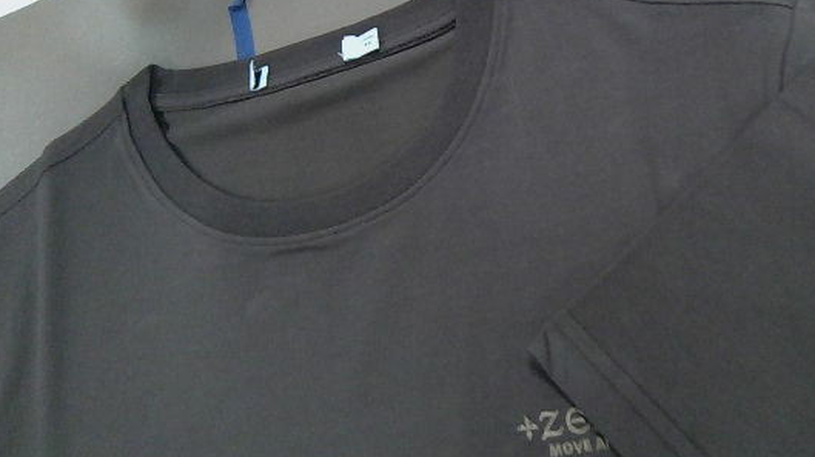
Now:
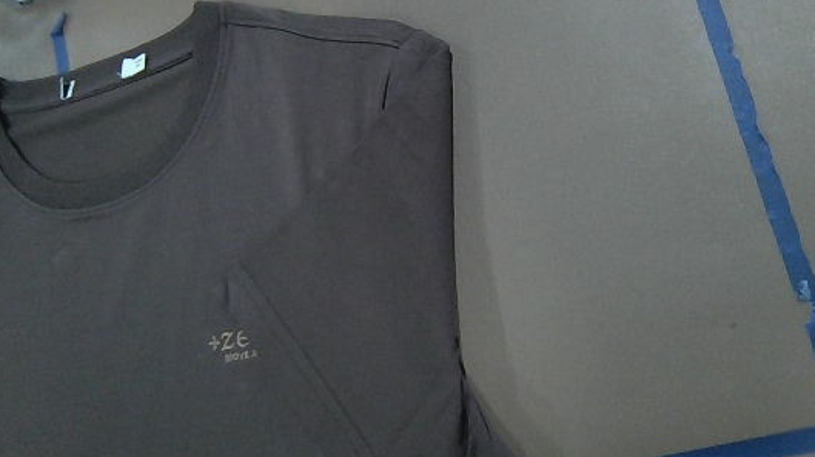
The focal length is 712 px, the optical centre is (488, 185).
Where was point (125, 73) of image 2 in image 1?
[348, 54]
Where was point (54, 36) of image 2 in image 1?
[233, 10]
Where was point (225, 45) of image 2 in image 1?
[501, 14]
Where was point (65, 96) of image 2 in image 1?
[256, 86]
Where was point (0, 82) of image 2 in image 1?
[153, 70]
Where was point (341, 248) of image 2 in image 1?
[734, 287]
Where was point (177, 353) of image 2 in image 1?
[468, 445]
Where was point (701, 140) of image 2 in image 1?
out of view
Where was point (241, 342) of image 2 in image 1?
[574, 426]
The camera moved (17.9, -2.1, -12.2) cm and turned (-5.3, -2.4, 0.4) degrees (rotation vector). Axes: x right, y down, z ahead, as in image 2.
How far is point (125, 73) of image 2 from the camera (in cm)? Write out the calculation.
Match in image 1: (348, 54)
Lens distortion: small
Corrected for the turn = (348, 54) rotated by (5.3, 2.4, -0.4) degrees = (375, -13)
Disparity in x = 375 - 125 = 250 px
Pixels from centre = 375 - 488 = -113 px
Depth = (focal length * move right - pixels from centre * move ahead) / disparity = (712 * 17.9 - (-113) * (-12.2)) / 250 = (12744.8 - 1378.6) / 250 = 11366.2 / 250 = 45.5 cm
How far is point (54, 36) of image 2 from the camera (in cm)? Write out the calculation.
Match in image 1: (233, 10)
Lens distortion: small
Corrected for the turn = (233, 10) rotated by (5.3, 2.4, -0.4) degrees = (258, -57)
Disparity in x = 258 - 54 = 204 px
Pixels from centre = 258 - 488 = -230 px
Depth = (focal length * move right - pixels from centre * move ahead) / disparity = (712 * 17.9 - (-230) * (-12.2)) / 204 = (12744.8 - 2806) / 204 = 9938.8 / 204 = 48.7 cm
